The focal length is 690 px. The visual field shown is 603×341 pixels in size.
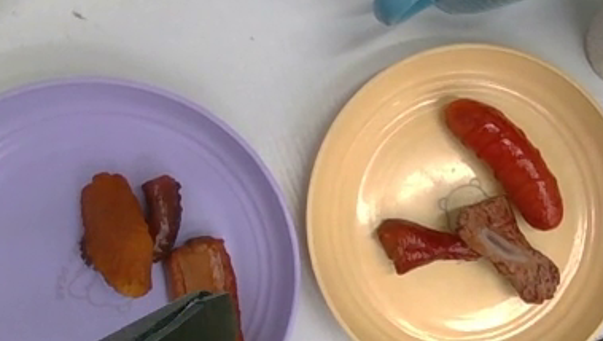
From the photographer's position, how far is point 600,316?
0.384 meters

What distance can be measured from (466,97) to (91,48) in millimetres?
207

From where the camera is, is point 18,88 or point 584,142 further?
point 584,142

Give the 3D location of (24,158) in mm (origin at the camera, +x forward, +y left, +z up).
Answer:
(382, 136, 5)

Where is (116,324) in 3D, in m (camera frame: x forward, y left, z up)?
(0.385, 0.095, -0.082)

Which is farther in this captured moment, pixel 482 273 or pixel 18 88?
pixel 482 273

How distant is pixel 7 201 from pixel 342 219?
17.0 cm

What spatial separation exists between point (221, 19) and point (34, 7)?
9.4 centimetres

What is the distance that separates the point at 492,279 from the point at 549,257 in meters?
0.041

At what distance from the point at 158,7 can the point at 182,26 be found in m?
0.016

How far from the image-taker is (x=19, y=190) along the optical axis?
1.253 ft

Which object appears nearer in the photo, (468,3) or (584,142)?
(468,3)

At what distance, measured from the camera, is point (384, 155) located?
0.398 m

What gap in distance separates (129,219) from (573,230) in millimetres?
254

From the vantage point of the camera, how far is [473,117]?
0.386 meters

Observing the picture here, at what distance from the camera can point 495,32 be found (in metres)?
0.416

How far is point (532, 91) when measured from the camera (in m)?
0.401

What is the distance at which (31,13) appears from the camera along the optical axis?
39.6 centimetres

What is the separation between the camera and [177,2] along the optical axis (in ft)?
1.317

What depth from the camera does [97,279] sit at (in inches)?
15.15

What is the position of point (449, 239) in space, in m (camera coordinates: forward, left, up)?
(0.383, -0.084, -0.039)
